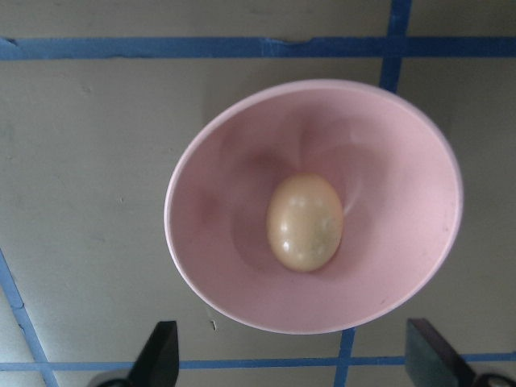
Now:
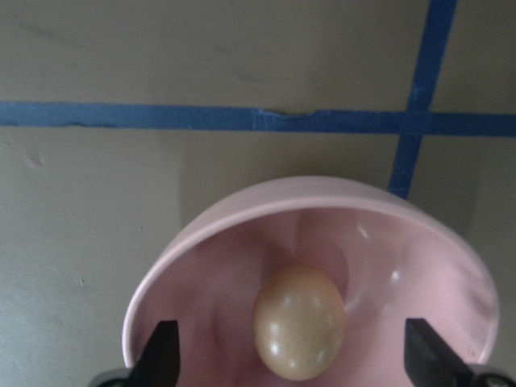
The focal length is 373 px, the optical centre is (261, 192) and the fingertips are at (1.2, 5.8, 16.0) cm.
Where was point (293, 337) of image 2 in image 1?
[299, 232]
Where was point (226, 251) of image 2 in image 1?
[242, 165]
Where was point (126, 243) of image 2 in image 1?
[158, 163]
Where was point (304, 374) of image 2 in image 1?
[308, 266]
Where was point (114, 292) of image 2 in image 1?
[148, 209]
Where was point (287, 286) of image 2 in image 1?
[293, 189]
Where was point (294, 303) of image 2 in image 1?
[298, 203]
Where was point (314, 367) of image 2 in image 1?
[316, 259]
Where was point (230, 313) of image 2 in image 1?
[246, 221]
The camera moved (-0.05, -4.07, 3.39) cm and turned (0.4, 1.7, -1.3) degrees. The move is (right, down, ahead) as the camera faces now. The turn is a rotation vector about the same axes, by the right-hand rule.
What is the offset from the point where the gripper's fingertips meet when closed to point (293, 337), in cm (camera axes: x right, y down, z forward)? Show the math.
Match in image 1: (299, 232)
Lens distortion: small
Corrected for the turn = (299, 232) rotated by (-0.4, -1.7, 1.3) degrees = (287, 235)
Shift in y = 235 - 337 = -102 px
Pixels from centre = 235 - 192 = 43 px
Depth = (focal length · move down - pixels from centre · move ahead) / shift = (373 · (-4.07) - 43 · 3.39) / (-102) = (-1518.11 - 145.77) / (-102) = -1663.88 / (-102) = 16.3 cm
Right of the camera = (x - centre x) · depth / focal length = (293 - 261) · 16.3 / 373 = 1.4 cm
Down from the camera = (y - centre y) · depth / focal length = (337 - 192) · 16.3 / 373 = 6.3 cm
From the fingertips = (right, down, depth) - fingertips = (1.4, 6.3, 16.3) - (1.2, 5.8, 16.0) = (0.2, 0.5, 0.3) cm
Between the fingers? yes
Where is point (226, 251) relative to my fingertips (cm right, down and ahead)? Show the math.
Match in image 1: (242, 165)
Lens distortion: small
Corrected for the turn = (242, 165) rotated by (-0.4, -1.7, 1.3) degrees = (231, 167)
Shift in y = 167 - 251 = -84 px
Pixels from centre = 167 - 192 = -25 px
Depth = (focal length · move down - pixels from centre · move ahead) / shift = (373 · (-4.07) - (-25) · 3.39) / (-84) = (-1518.11 - (-84.75)) / (-84) = -1433.36 / (-84) = 17.1 cm
Right of the camera = (x - centre x) · depth / focal length = (226 - 261) · 17.1 / 373 = -1.6 cm
Down from the camera = (y - centre y) · depth / focal length = (251 - 192) · 17.1 / 373 = 2.7 cm
From the fingertips = (right, down, depth) - fingertips = (-1.6, 2.7, 17.1) - (1.2, 5.8, 16.0) = (-2.8, -3.1, 1.1) cm
Between the fingers? no
